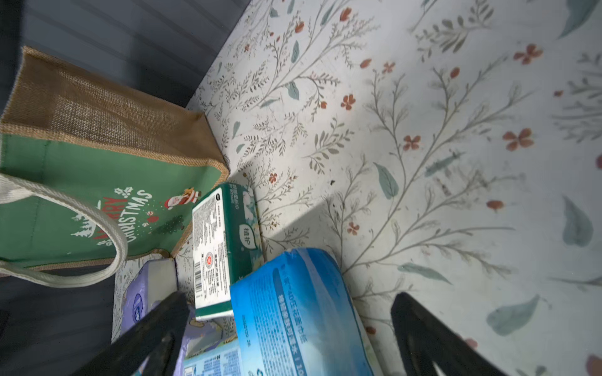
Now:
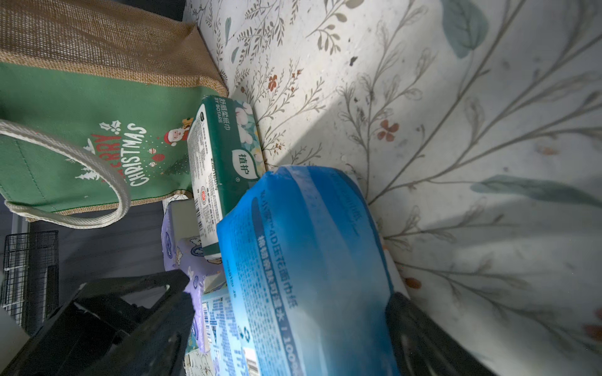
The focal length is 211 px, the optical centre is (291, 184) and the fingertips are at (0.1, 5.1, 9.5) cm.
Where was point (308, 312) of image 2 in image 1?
[314, 345]
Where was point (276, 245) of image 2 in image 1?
[292, 301]
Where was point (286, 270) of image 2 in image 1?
[299, 318]
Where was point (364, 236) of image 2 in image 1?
[342, 297]
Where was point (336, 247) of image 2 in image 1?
[327, 303]
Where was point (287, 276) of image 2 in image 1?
[300, 322]
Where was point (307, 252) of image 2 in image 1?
[311, 306]
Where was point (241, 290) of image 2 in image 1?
[257, 338]
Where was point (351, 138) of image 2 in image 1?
[330, 229]
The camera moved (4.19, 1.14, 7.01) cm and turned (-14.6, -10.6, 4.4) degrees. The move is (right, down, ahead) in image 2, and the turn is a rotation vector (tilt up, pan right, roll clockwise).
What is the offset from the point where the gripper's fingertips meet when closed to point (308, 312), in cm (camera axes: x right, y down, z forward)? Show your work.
In image 1: (314, 345)
Lens distortion: small
Corrected for the turn = (314, 345) rotated by (14.6, 10.6, -4.4) degrees = (358, 273)
Disparity in x = 358 - 308 = 50 px
Pixels from centre = 358 - 291 = 67 px
Depth = (focal length * move right - pixels from centre * move ahead) / disparity = (211 * 4.19 - 67 * 7.01) / 50 = (884.09 - 469.67) / 50 = 414.42 / 50 = 8.3 cm
Right of the camera ≈ 0.7 cm
Down from the camera ≈ 4.7 cm
From the fingertips = (right, down, depth) - fingertips = (0.7, 4.7, 8.3) - (0.1, 5.1, 9.5) = (0.6, -0.4, -1.2) cm
Between the fingers? yes
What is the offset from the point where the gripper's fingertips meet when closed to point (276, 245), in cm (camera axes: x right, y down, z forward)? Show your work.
In image 1: (292, 301)
Lens distortion: small
Corrected for the turn = (292, 301) rotated by (14.6, 10.6, -4.4) degrees = (336, 238)
Disparity in x = 336 - 276 = 60 px
Pixels from centre = 336 - 291 = 45 px
Depth = (focal length * move right - pixels from centre * move ahead) / disparity = (211 * 4.19 - 45 * 7.01) / 60 = (884.09 - 315.45) / 60 = 568.64 / 60 = 9.5 cm
Right of the camera = (x - centre x) * depth / focal length = (276 - 291) * 9.5 / 211 = -0.7 cm
Down from the camera = (y - centre y) * depth / focal length = (245 - 184) * 9.5 / 211 = 2.7 cm
From the fingertips = (right, down, depth) - fingertips = (-0.7, 2.7, 9.5) - (0.1, 5.1, 9.5) = (-0.8, -2.4, 0.0) cm
Between the fingers? no
